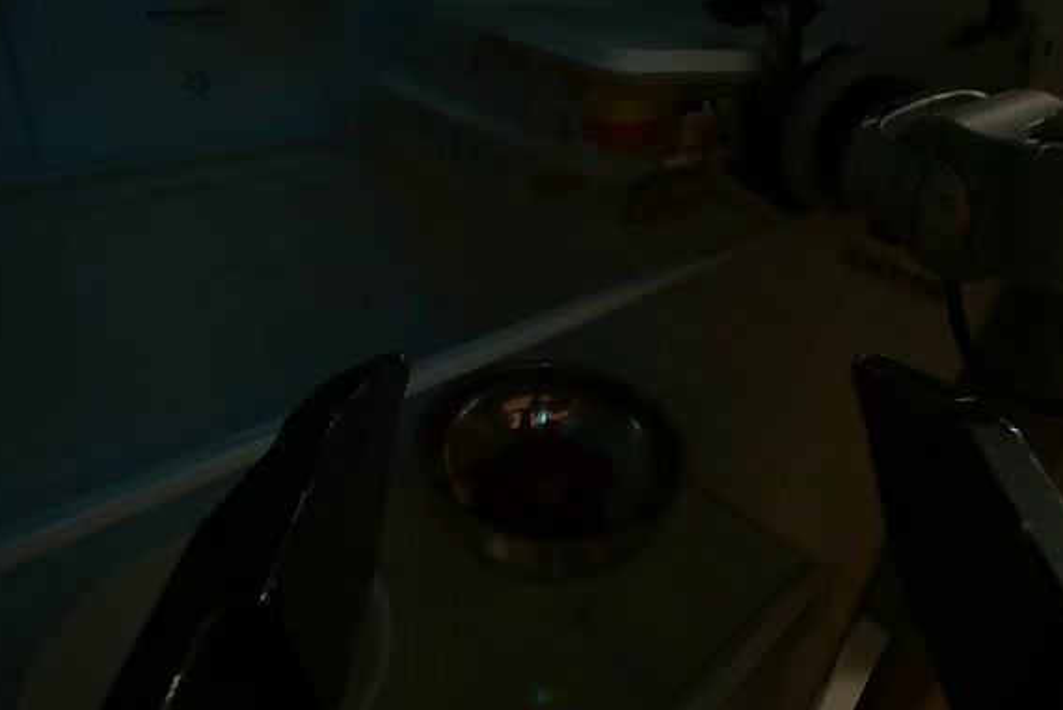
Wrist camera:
What is the depth value of the metal bowl (inches)?
20.4
Quick check: the metal bowl wider than 4 inches? Write 1 for yes and 0 for no.
1
